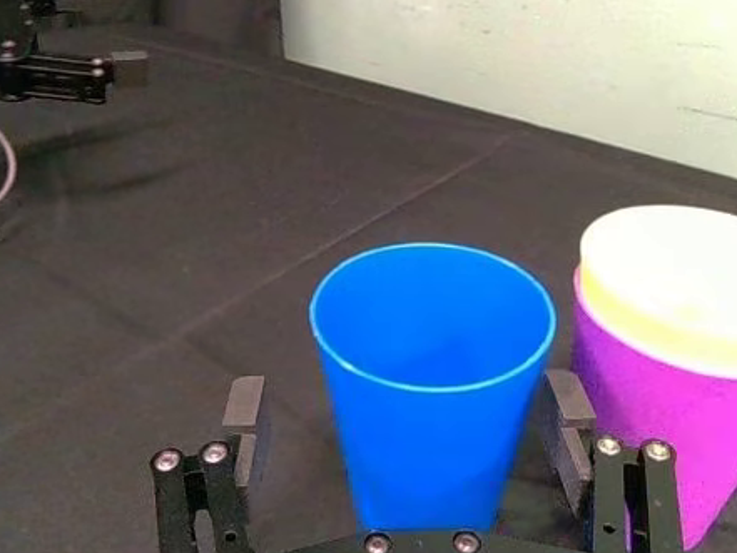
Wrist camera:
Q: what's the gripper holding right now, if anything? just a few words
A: nothing, it's open around the blue cup
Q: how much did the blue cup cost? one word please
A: unknown
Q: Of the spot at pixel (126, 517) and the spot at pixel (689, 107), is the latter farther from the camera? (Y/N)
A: Y
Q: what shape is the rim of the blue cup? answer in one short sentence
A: the rim is round.
